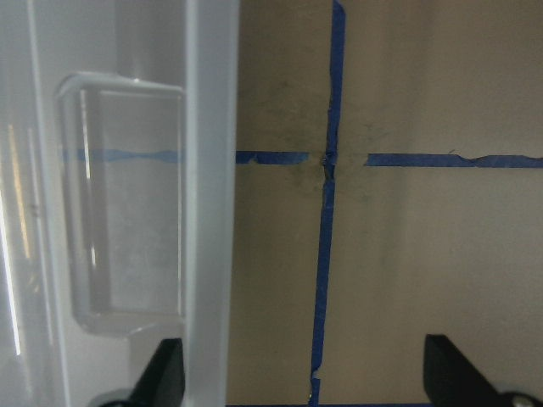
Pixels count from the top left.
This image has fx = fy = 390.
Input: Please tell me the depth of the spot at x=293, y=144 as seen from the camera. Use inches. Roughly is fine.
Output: About 12 inches.
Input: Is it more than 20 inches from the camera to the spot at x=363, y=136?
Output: No.
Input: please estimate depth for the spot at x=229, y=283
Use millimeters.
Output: About 330 millimeters.
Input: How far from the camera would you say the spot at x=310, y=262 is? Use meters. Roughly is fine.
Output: About 0.33 meters.
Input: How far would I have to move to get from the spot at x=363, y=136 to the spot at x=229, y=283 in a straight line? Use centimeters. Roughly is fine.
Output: About 16 centimeters.
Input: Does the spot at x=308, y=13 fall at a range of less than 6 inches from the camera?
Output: No.
